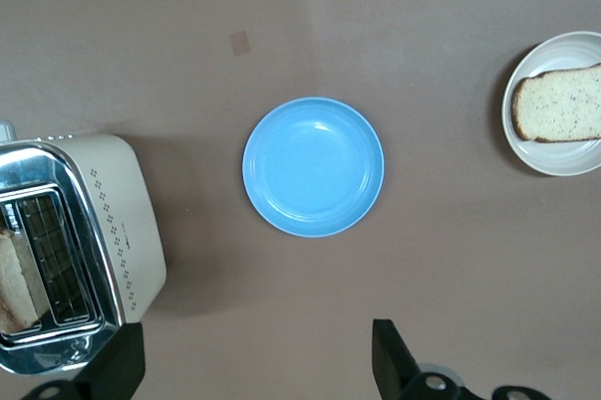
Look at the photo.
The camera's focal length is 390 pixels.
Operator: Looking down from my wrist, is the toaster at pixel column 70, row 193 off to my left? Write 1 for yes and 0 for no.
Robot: 1
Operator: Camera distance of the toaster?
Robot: 38.3 cm
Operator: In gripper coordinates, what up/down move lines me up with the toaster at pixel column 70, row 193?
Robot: up 3.3 cm
